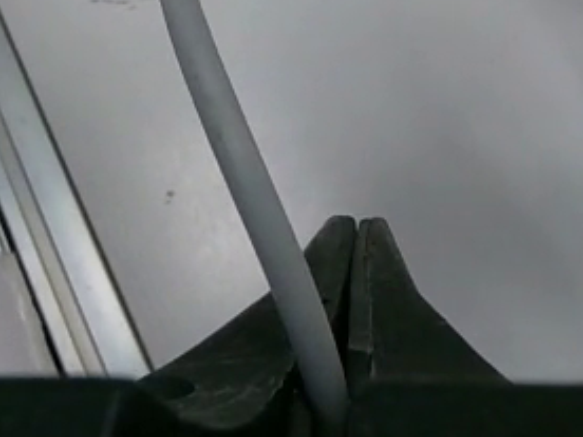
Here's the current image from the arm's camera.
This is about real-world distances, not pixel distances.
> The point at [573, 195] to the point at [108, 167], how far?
11 in
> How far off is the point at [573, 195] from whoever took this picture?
19 in
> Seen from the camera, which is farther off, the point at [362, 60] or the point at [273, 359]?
The point at [362, 60]
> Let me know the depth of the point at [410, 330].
4 in
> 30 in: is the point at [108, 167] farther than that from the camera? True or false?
False
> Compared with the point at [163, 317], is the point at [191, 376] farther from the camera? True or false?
False
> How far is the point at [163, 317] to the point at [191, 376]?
15 in
